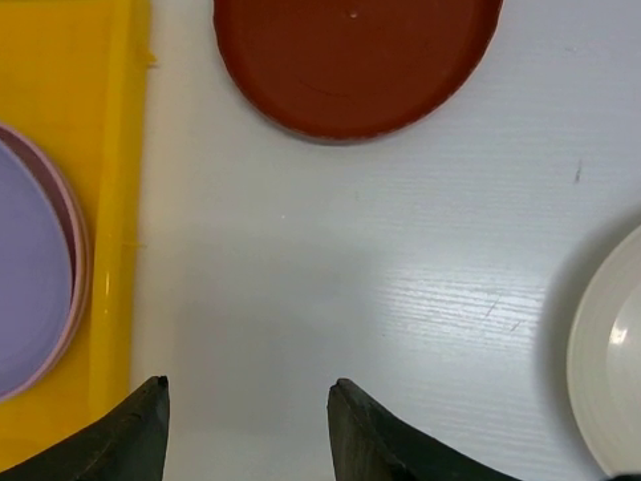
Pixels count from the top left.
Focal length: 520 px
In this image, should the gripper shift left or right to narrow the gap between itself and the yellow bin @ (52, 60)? left
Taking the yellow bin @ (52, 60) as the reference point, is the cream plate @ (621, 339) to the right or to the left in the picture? right
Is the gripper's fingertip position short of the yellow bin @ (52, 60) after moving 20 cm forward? yes
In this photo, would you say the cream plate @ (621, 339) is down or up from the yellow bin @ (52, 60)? down
